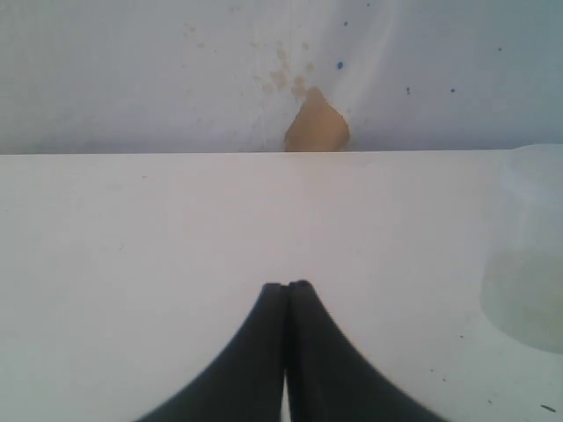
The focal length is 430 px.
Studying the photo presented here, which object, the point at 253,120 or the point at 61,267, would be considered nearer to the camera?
the point at 61,267

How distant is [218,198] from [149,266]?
0.14 metres

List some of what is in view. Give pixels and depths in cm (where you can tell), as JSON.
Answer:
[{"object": "frosted cup", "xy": [528, 255]}, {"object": "white table", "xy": [177, 229], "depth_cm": 44.4}]

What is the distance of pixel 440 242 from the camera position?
42.4 cm

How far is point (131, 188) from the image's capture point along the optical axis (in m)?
0.53

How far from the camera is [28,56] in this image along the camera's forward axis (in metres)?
0.58

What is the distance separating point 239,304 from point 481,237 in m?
0.25

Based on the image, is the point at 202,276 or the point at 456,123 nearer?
the point at 202,276

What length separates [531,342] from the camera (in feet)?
1.03

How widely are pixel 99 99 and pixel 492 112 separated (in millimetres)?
557

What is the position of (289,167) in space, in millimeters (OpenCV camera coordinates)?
(13, -33, 581)

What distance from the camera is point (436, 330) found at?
1.062 ft

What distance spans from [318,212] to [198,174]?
17.9 centimetres

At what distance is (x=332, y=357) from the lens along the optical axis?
7.9 cm

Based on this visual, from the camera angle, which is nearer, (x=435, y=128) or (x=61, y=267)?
(x=61, y=267)

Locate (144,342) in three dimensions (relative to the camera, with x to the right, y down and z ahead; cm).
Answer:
(-9.6, 10.8, 31.1)

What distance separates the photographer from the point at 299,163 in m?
0.59

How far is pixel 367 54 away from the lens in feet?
1.92
